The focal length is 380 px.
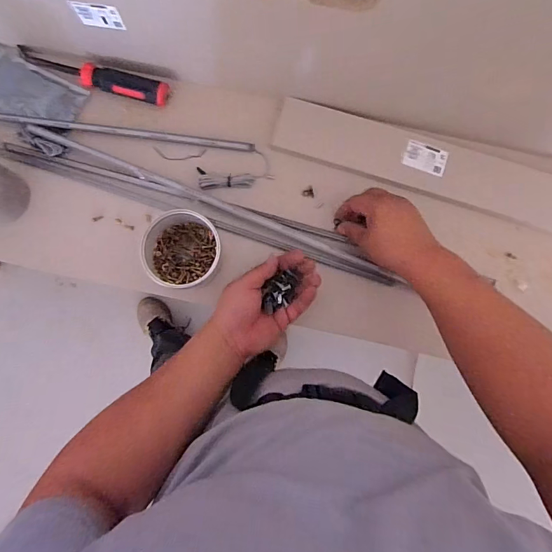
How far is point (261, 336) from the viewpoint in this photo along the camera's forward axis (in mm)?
508

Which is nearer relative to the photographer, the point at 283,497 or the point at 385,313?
the point at 283,497

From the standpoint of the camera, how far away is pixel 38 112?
538 mm

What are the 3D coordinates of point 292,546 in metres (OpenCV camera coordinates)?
(0.008, 0.171, 0.264)

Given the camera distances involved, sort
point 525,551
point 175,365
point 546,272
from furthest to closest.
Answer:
point 546,272
point 175,365
point 525,551

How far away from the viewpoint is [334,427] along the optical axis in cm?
38.3

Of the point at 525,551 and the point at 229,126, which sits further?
the point at 229,126

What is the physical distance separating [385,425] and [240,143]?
41.1 cm

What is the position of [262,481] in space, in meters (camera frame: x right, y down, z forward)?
(-0.014, 0.162, 0.324)

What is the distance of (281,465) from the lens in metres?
0.343

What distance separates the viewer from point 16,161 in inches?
20.62

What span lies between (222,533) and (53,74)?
63.8 cm

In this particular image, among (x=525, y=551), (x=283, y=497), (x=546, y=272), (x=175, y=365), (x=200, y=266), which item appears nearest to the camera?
(x=525, y=551)

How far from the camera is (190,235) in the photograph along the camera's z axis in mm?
544

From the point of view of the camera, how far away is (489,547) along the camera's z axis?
26.1 cm

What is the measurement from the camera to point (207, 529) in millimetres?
274

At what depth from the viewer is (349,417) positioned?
39.3 cm

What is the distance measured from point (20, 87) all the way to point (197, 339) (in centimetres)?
49.3

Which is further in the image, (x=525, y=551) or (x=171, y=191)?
(x=171, y=191)

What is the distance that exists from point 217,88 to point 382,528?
55.6 centimetres

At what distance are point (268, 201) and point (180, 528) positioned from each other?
0.420m

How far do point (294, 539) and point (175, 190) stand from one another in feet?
1.431

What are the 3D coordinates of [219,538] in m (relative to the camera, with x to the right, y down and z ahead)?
(-0.040, 0.171, 0.266)
